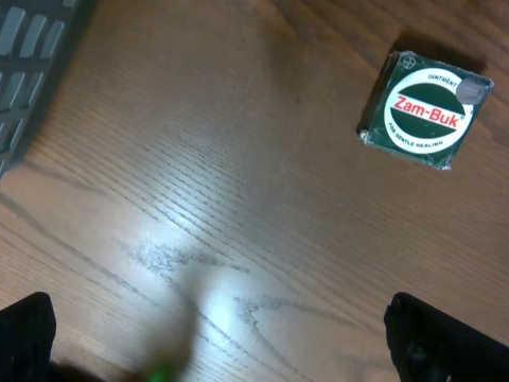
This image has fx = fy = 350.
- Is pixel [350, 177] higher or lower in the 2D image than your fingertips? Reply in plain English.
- In the 2D image, pixel [350, 177] appears higher than the fingertips.
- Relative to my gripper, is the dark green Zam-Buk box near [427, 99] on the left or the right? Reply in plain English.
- Relative to the end effector, the dark green Zam-Buk box falls on the right.
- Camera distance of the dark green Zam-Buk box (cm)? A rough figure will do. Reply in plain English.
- In this image, the depth of the dark green Zam-Buk box is roughly 23 centimeters.
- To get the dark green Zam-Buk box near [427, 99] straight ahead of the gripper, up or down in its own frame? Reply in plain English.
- In the gripper frame, the vertical direction toward the dark green Zam-Buk box near [427, 99] is up.
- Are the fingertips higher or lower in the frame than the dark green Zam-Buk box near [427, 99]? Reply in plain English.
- In the frame, the fingertips appear lower than the dark green Zam-Buk box near [427, 99].
